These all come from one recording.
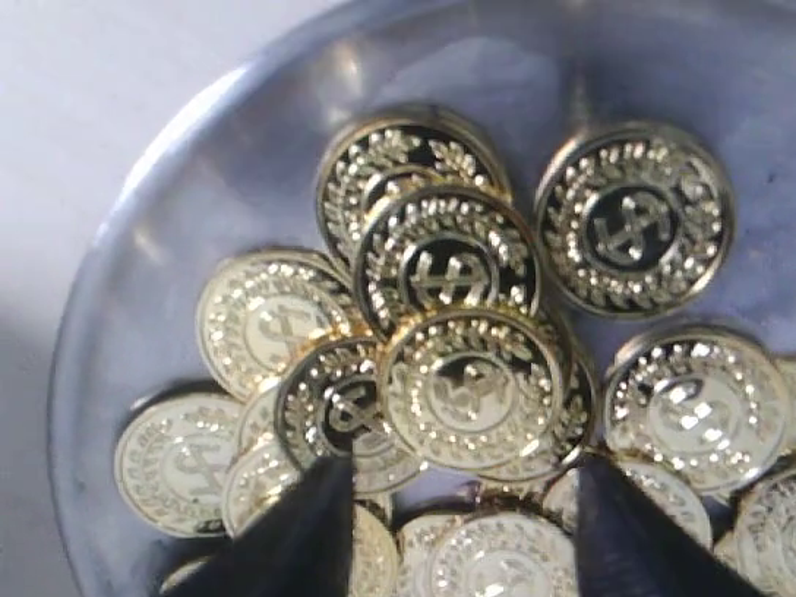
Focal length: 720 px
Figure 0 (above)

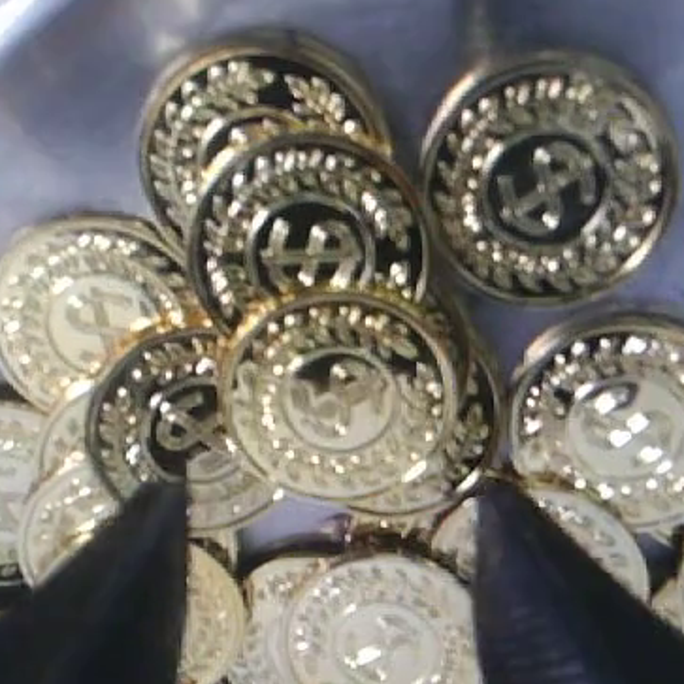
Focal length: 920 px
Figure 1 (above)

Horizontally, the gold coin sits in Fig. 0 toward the right.
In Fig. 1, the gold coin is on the right.
